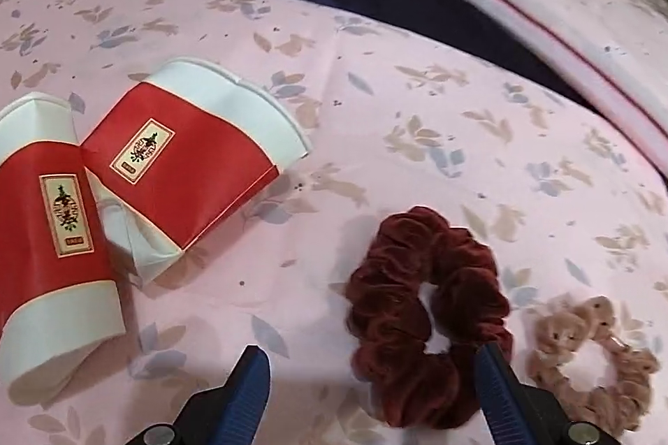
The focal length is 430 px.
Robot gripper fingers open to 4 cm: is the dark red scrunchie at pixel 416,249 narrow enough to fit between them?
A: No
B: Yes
A
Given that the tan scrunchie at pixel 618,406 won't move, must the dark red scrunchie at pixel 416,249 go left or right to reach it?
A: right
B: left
A
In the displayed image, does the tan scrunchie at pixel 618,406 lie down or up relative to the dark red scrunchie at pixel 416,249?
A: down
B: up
A
